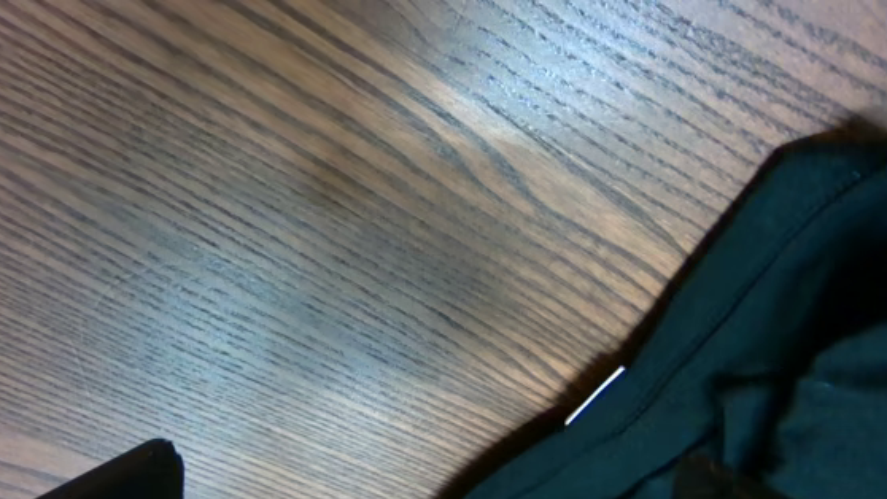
[request] how much to nudge the hand left or right for the dark fabric near (x=779, y=380)
Report lengths in millimetres. Positive means right.
[reply] 112
[request] Determine the axial distance between the fingertips and the dark fabric near (x=779, y=380). Report lengths in millimetres.
[reply] 63
